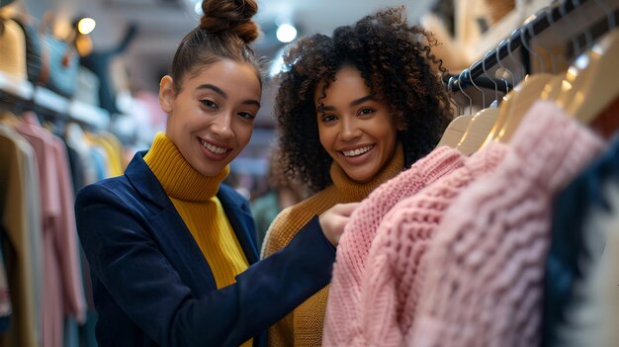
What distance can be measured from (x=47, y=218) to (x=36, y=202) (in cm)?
22

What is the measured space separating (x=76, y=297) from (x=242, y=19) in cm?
140

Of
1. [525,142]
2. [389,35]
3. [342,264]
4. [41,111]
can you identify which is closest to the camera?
[525,142]

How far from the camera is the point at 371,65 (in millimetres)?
1159

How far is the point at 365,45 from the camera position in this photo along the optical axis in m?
1.19

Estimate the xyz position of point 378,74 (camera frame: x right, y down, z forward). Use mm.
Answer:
(142, -204, 1148)

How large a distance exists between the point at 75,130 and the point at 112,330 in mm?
1855

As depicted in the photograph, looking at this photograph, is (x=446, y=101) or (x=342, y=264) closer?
(x=342, y=264)

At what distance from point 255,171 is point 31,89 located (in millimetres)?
4563

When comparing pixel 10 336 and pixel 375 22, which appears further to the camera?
pixel 10 336

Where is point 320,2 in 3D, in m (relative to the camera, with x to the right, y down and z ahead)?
(0.09, -1.29, 4.19)

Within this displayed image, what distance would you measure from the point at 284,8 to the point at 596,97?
392cm

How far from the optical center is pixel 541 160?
0.51 meters

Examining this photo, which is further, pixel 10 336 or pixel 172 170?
pixel 10 336

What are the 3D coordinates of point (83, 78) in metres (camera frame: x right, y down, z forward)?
(-1.23, -0.52, 3.03)

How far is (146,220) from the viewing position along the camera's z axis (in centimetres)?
105

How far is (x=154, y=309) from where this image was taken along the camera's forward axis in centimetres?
88

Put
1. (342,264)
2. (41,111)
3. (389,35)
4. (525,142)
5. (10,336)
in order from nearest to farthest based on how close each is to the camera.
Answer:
(525,142) < (342,264) < (389,35) < (10,336) < (41,111)

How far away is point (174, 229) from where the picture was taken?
1.10m

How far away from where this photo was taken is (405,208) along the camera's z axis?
0.66m

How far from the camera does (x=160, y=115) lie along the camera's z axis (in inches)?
218

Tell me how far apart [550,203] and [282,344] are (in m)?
0.83

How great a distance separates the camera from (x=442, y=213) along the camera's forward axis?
2.14 feet
